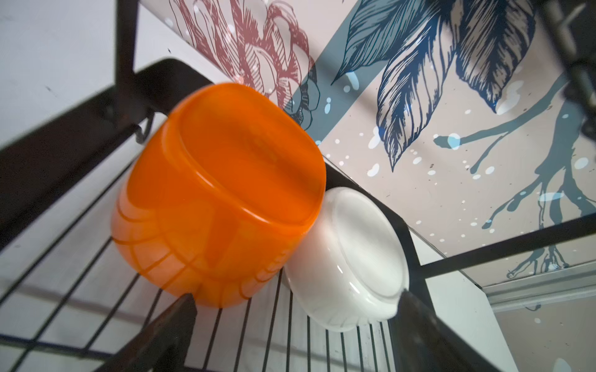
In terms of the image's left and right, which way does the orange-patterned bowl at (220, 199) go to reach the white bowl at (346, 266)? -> Right.
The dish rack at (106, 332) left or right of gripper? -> Left.
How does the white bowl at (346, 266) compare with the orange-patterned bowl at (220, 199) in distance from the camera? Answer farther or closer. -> Farther.
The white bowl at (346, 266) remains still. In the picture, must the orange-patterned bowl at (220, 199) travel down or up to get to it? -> Down.
